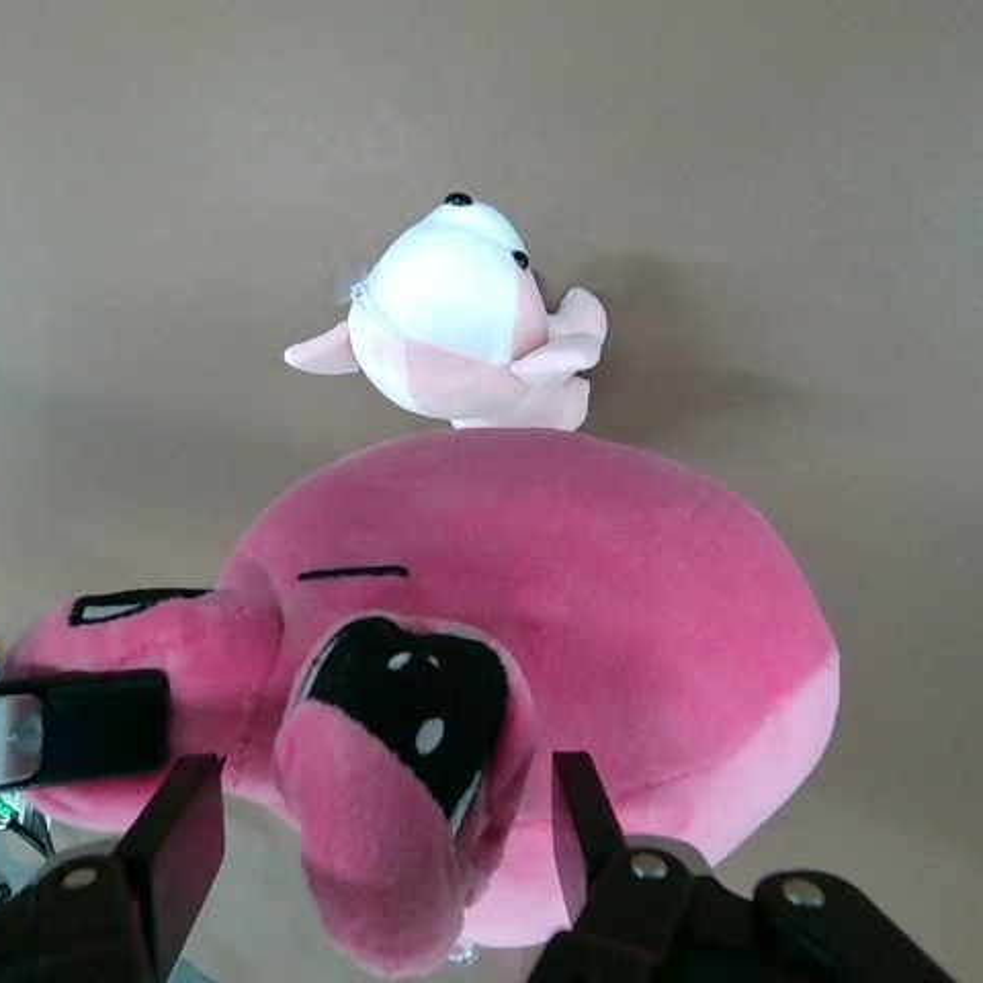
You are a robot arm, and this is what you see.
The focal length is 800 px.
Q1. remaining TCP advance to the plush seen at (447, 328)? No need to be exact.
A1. 24 centimetres

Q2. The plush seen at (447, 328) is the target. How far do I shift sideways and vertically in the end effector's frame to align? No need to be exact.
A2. Right 2 centimetres; up 11 centimetres

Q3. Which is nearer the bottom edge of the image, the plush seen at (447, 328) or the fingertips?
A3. The fingertips

